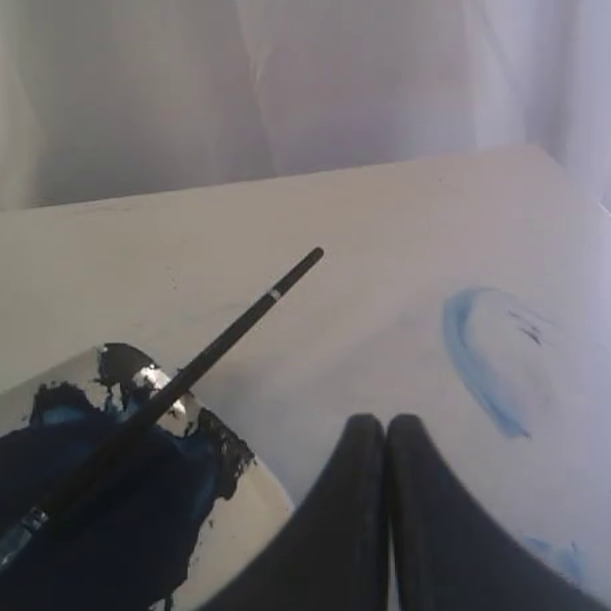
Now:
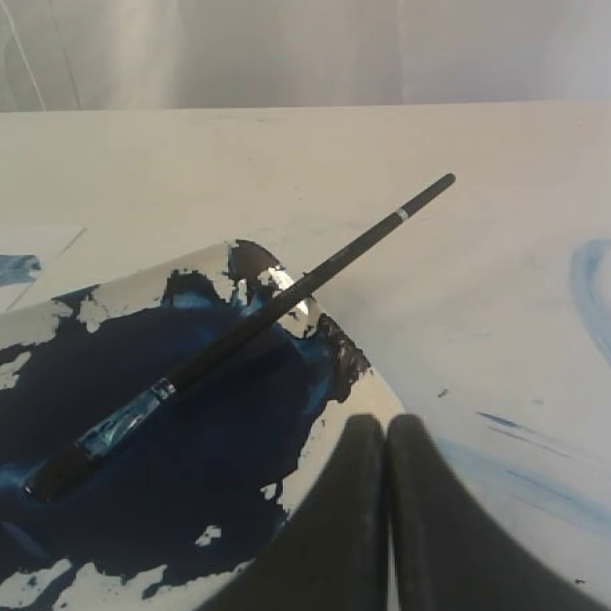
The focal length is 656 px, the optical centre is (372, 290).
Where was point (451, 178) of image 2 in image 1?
[320, 251]
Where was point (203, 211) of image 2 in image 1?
[72, 314]
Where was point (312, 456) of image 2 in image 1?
[202, 562]
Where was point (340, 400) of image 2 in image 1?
[227, 497]
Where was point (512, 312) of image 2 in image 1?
[392, 374]
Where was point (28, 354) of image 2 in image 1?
out of view
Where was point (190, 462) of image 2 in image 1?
[71, 594]
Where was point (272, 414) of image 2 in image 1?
[157, 524]
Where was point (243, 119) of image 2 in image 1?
[110, 211]
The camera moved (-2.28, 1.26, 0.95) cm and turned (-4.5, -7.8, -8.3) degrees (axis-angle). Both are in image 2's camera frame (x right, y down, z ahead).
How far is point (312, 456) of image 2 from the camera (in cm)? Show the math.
In image 1: (202, 562)
Lens distortion: small
Without the rotation = (202, 562) rotated by (4.5, 7.8, 8.3) degrees = (266, 477)
Shift in x = 266 - 312 = -46 px
Pixels from centre = 266 - 372 = -106 px
Depth = (focal length · move right - pixels from centre · move ahead) / shift = (656 · (-2.28) - (-106) · 0.95) / (-46) = (-1495.68 - (-100.7)) / (-46) = -1394.98 / (-46) = 30.3 cm
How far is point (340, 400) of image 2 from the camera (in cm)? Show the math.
In image 1: (227, 497)
Lens distortion: small
Without the rotation = (227, 497) rotated by (4.5, 7.8, 8.3) degrees = (297, 422)
Shift in x = 297 - 340 = -43 px
Pixels from centre = 297 - 372 = -75 px
Depth = (focal length · move right - pixels from centre · move ahead) / shift = (656 · (-2.28) - (-75) · 0.95) / (-43) = (-1495.68 - (-71.25)) / (-43) = -1424.43 / (-43) = 33.1 cm
